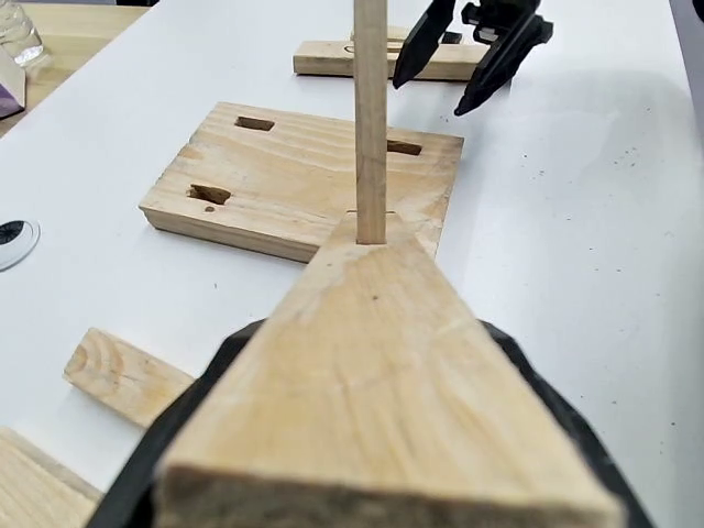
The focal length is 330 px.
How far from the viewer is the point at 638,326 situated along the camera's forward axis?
224 mm

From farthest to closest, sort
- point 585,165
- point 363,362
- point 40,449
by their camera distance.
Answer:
1. point 585,165
2. point 40,449
3. point 363,362

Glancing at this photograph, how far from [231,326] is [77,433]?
4.37 inches

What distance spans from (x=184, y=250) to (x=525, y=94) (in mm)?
361

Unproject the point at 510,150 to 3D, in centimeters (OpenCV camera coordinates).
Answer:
(13.6, -12.7, 30.6)

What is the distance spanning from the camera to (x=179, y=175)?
0.276m

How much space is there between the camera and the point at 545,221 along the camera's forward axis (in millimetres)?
267

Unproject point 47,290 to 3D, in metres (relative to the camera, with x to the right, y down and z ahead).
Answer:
(-0.246, 0.001, 0.259)

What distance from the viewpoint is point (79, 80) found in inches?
15.48

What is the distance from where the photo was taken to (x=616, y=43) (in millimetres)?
381

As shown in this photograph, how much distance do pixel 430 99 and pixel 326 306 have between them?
13.61 inches

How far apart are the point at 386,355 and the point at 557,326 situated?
20.9 cm

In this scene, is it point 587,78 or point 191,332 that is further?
point 587,78

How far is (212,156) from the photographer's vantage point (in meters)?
0.284

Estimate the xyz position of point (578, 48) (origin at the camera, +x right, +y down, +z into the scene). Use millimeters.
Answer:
(245, -274, 377)

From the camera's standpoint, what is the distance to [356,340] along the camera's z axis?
6.5cm

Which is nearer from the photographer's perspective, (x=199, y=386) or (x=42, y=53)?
(x=199, y=386)

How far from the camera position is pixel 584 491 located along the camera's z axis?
4.3 centimetres

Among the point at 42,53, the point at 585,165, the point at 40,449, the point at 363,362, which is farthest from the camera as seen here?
the point at 42,53

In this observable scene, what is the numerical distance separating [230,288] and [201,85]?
0.899 ft

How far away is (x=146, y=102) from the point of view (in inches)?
14.43

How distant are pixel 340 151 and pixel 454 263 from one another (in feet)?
0.442
